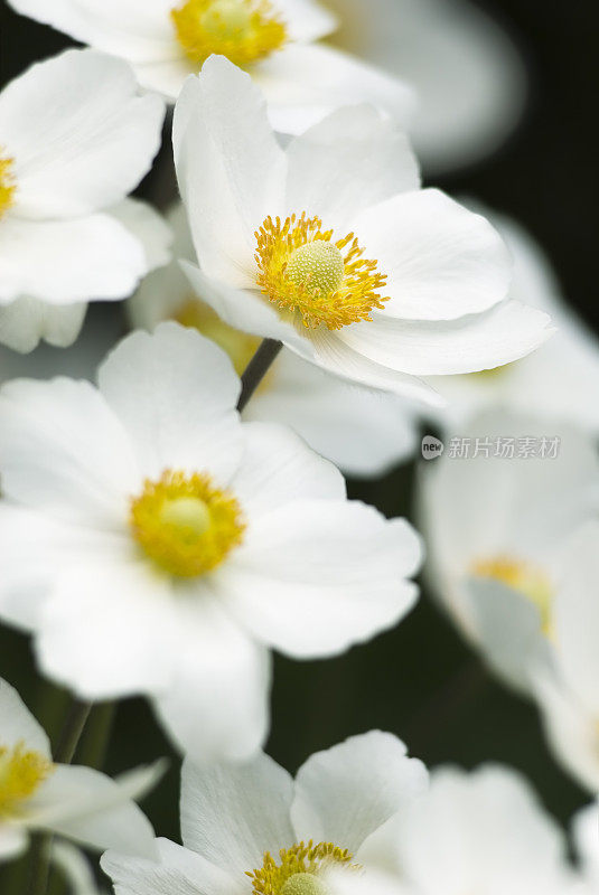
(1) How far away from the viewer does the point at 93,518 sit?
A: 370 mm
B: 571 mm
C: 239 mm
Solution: C
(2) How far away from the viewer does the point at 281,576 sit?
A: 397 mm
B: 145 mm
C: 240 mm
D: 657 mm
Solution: C
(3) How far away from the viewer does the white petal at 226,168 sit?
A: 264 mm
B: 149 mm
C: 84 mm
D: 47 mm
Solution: A
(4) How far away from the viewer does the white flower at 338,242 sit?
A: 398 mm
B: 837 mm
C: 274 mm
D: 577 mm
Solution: C
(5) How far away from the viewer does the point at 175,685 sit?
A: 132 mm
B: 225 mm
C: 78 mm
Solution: B
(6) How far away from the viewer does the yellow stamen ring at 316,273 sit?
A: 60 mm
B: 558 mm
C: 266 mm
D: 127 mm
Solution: C
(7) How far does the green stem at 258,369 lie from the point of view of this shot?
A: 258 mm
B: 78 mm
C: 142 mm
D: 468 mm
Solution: A
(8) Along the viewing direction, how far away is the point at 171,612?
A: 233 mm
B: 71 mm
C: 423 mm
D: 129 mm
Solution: A
